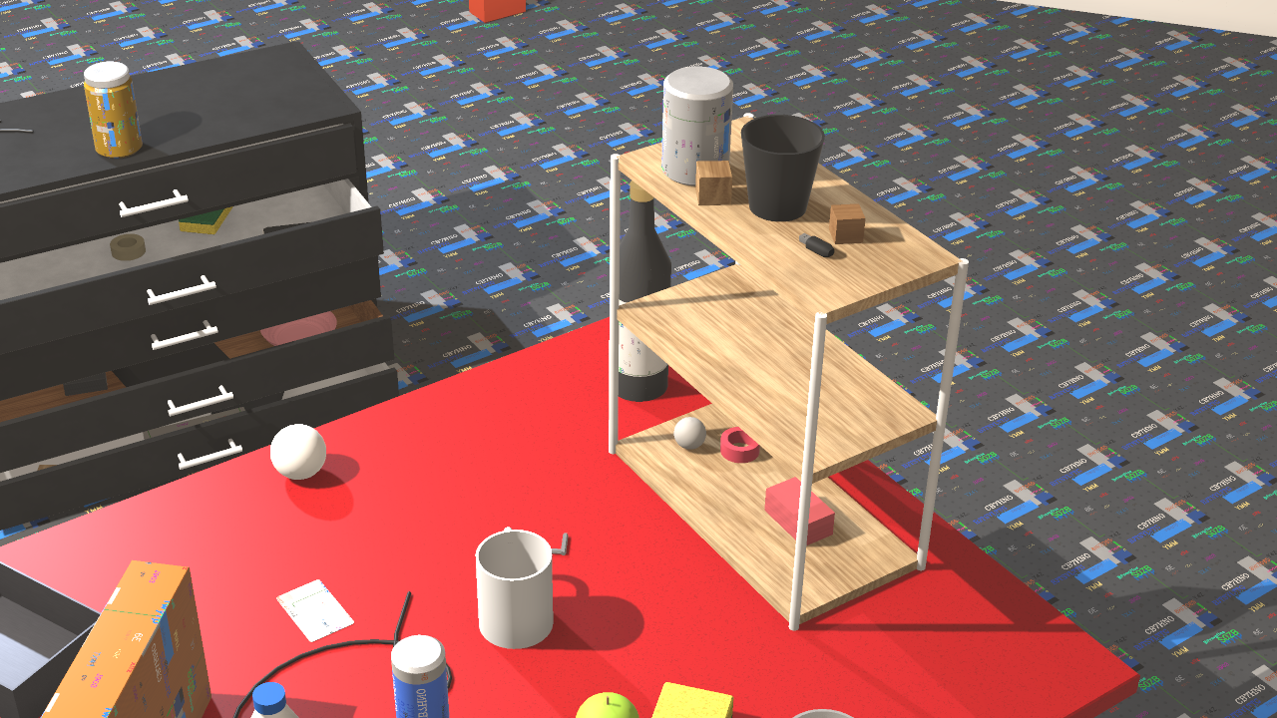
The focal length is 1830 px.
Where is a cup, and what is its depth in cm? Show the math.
Location: (780, 165)
Edges: (783, 115), (783, 221)
Size in pixels = 221 - 115 = 106 px
Physical size ≈ 11.5 cm
Distance from the camera = focal length × physical size / size in pixels = 1830 × 11.5 / 106 = 198.5 cm
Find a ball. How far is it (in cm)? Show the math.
Location: (298, 452)
Edges: (270, 451), (325, 451)
Size in pixels = 325 - 270 = 55 px
Physical size ≈ 6.4 cm
Distance from the camera = focal length × physical size / size in pixels = 1830 × 6.4 / 55 = 212.9 cm
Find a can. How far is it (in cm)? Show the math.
Location: (695, 121)
Edges: (694, 186), (699, 67)
Size in pixels = √((699 - 694)² + (186 - 67)²) = 119 px
Physical size ≈ 12.6 cm
Distance from the camera = focal length × physical size / size in pixels = 1830 × 12.6 / 119 = 193.8 cm
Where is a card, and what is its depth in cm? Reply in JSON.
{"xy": [314, 610], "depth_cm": 202.6}
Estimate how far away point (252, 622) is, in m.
2.010
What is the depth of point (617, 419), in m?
2.233
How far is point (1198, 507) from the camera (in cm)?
313.8
